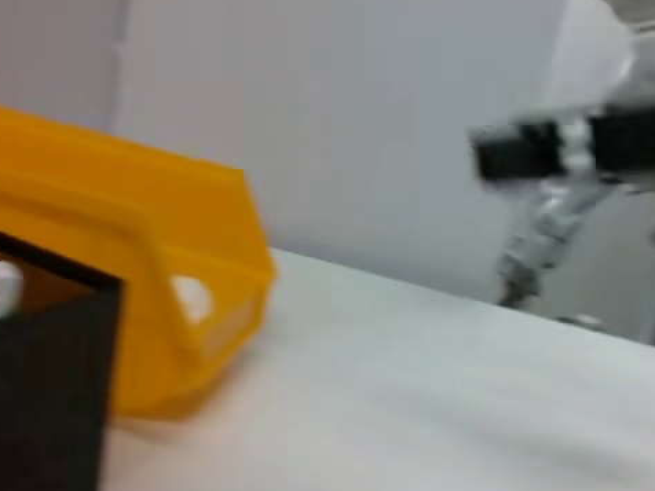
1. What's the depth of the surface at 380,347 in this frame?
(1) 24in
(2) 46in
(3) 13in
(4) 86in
1
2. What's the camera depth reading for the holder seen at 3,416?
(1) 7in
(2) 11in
2
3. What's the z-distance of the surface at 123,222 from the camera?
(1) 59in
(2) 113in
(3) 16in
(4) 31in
3
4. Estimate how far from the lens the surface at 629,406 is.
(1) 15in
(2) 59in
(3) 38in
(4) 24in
4
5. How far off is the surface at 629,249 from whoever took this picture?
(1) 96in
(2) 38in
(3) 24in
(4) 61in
1
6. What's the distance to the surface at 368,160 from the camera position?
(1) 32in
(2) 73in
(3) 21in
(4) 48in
1
